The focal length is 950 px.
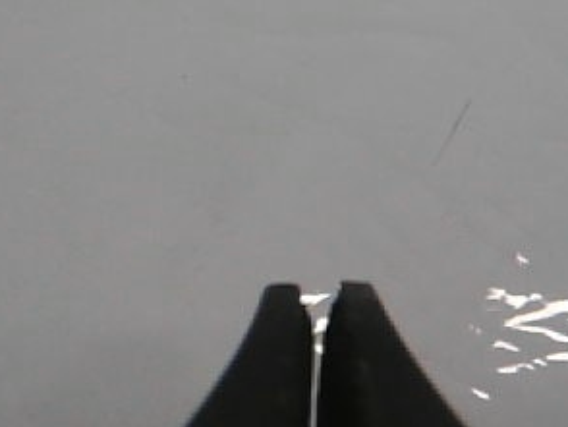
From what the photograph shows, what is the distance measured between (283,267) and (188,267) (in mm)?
19

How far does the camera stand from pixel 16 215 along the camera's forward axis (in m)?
0.20

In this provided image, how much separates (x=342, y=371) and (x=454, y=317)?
109 mm

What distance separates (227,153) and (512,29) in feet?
0.23

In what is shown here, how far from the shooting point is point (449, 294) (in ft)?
0.65

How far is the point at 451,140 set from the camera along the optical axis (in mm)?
204

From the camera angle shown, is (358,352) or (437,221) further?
(437,221)

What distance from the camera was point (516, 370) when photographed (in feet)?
0.65

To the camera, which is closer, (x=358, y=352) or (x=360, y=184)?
(x=358, y=352)

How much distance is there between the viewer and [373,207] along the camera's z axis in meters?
0.20

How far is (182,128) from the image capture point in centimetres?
20.2

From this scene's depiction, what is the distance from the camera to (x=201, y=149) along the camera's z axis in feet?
0.66

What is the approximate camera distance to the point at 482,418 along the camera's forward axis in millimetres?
196

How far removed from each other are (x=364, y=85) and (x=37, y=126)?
70mm

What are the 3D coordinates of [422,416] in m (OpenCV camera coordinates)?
(0.012, 0.017, 0.086)

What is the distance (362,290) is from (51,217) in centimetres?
10.3

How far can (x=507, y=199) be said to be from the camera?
203mm

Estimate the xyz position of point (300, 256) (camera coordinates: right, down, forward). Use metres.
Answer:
(0.003, 0.009, 0.199)

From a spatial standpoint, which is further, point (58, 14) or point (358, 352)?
point (58, 14)

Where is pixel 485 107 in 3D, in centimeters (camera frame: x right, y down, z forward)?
(4.4, -2.3, 20.6)
